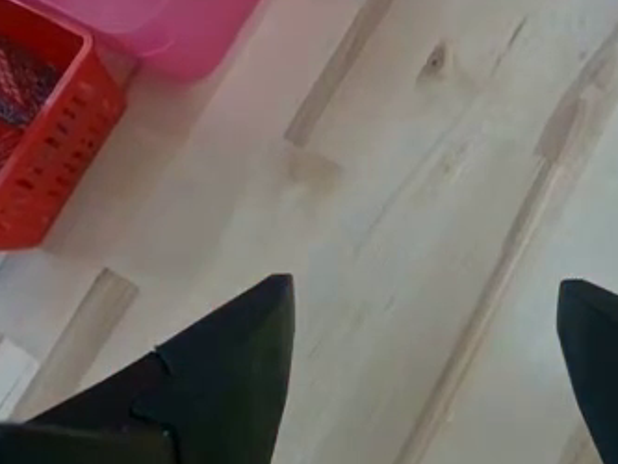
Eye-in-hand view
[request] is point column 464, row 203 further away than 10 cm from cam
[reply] yes
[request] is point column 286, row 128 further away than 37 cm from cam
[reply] no
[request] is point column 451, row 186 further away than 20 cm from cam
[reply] yes
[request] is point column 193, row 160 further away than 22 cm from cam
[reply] yes
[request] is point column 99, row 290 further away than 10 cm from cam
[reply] yes
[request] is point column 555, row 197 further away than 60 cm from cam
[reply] no
